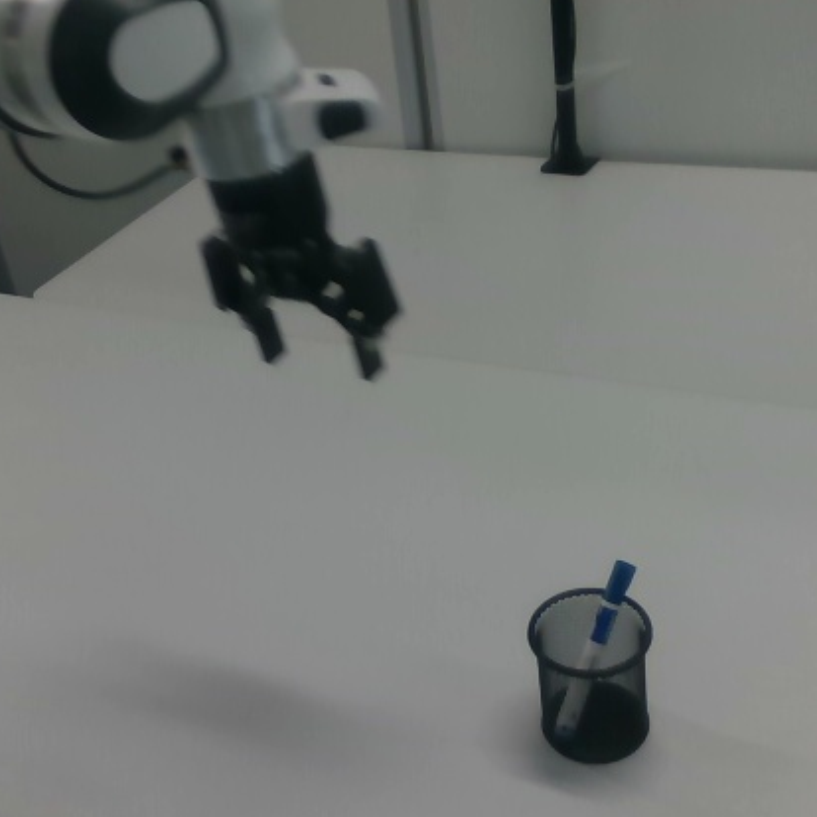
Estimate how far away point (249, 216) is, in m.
0.775
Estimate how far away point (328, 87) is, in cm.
75.4
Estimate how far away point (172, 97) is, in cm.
66.5
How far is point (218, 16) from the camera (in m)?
0.682
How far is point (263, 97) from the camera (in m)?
0.729
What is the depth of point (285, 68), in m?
0.737
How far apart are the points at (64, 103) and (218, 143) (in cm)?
11.7
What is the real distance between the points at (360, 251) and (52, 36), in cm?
24.0
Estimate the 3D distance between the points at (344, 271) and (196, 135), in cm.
12.9
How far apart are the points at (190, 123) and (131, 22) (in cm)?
11.0
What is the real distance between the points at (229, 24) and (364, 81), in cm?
10.5
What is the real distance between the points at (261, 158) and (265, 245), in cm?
6.2
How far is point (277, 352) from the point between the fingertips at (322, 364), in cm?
4.4
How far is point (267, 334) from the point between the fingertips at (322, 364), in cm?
4.9
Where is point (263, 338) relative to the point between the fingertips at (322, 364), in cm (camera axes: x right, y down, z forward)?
-4.5, -1.9, 0.9
